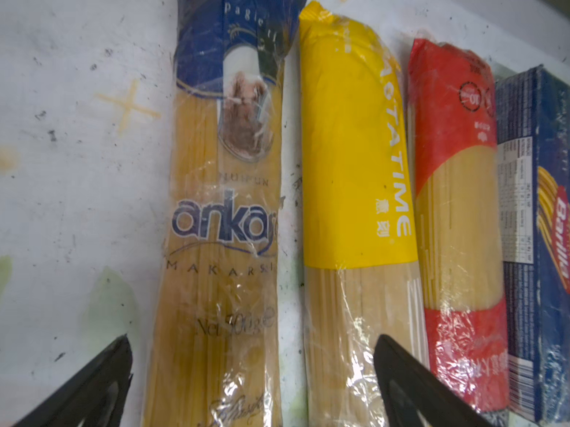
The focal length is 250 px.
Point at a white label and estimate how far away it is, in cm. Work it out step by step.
Location: (516, 186)
Edges: (514, 139), (516, 262)
Span in the image = sqrt((516 - 514)^2 + (262 - 139)^2) = 123 px
Physical span: about 9.8 cm
Distance from the camera = focal length * physical span / span in the image = 250 * 9.8 / 123 = 19.9 cm
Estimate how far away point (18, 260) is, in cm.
11.6
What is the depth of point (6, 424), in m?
0.111
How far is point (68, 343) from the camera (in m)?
0.119
